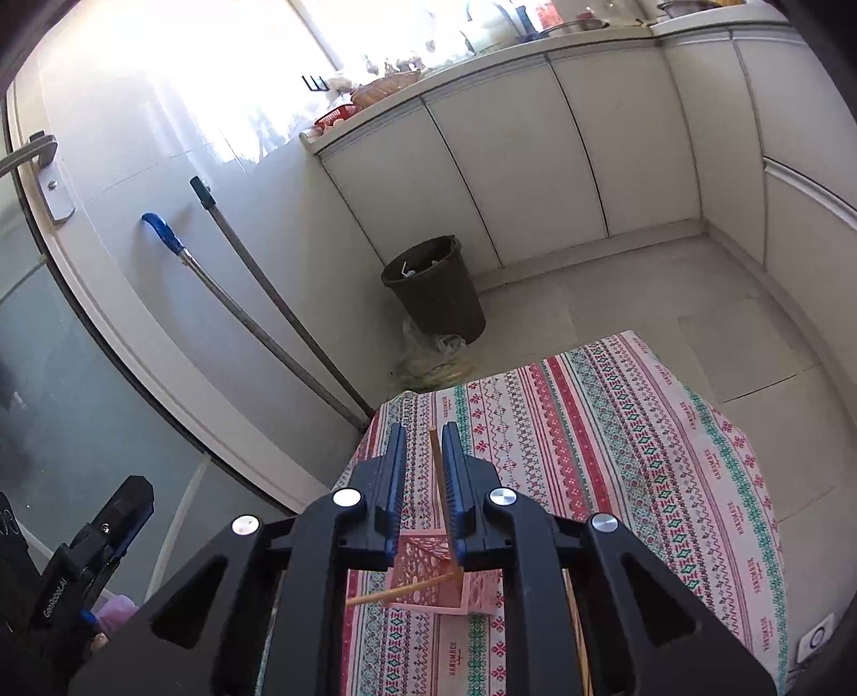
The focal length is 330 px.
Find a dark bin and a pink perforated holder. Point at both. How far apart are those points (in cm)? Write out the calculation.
Dark bin: at (438, 295), depth ≈ 91.9 cm
Pink perforated holder: at (423, 557), depth ≈ 27.7 cm
Gap in the image plane ≈ 36.2 cm
Depth gap = 91.9 - 27.7 = 64.2 cm
Straight-line distance = √(gap in the image plane² + depth gap²) = √(36.2² + 64.2²) = 73.7 cm
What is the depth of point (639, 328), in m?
0.75
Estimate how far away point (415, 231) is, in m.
1.08
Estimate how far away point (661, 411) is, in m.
0.32
